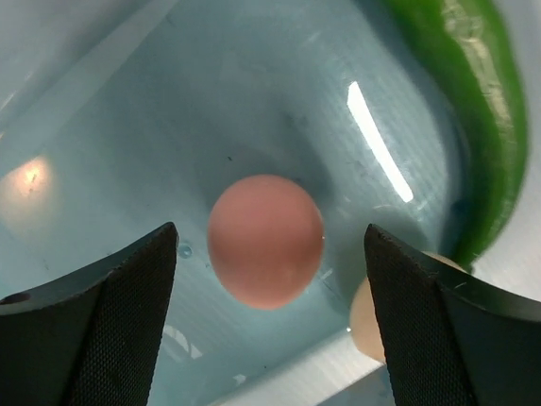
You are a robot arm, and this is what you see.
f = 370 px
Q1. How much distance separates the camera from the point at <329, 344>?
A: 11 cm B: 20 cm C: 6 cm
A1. B

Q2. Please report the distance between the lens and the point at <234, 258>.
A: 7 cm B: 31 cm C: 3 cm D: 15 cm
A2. D

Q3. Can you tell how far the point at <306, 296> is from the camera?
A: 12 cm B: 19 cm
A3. B

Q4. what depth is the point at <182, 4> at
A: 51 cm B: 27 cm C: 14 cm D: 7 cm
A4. C

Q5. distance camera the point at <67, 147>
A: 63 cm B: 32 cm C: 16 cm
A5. C

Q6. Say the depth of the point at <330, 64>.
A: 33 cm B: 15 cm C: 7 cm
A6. B

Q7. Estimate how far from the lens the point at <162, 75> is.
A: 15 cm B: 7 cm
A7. A

